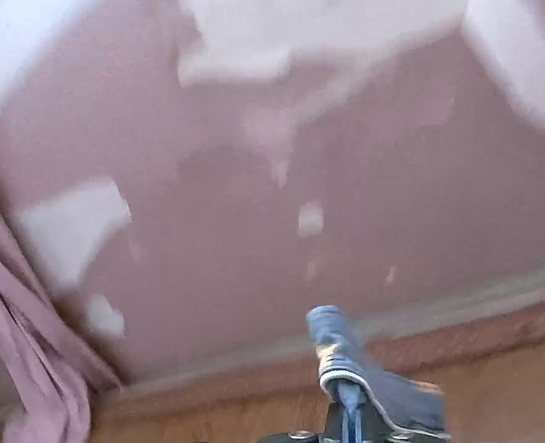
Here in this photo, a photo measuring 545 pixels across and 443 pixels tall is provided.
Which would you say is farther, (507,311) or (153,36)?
(153,36)

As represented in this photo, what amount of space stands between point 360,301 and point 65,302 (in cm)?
45.8

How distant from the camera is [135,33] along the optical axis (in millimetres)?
457

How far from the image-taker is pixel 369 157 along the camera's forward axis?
16.96 inches

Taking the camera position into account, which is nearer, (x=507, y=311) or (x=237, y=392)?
(x=507, y=311)

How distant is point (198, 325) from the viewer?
23.18 inches

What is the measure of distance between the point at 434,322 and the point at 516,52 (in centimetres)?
27.1

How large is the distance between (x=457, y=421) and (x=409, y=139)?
253mm

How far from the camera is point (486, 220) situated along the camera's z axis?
414mm

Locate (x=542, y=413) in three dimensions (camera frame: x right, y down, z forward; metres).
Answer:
(0.195, 0.135, 0.271)

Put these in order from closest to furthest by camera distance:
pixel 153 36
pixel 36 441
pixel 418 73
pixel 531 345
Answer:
pixel 531 345
pixel 418 73
pixel 153 36
pixel 36 441

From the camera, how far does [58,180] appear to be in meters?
0.574

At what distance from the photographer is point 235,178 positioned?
1.604ft

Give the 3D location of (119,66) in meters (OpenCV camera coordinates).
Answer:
(-0.174, -0.177, 0.480)

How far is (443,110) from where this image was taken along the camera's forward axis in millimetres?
389

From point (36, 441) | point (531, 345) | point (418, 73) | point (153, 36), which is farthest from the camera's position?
point (36, 441)

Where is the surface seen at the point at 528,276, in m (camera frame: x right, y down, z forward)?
(0.256, 0.048, 0.410)

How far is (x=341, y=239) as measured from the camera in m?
0.475

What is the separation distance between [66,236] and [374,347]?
444 millimetres

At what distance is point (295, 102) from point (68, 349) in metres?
0.478

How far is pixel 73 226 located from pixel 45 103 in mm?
172

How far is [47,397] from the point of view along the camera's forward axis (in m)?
0.599

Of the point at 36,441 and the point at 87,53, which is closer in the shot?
the point at 87,53
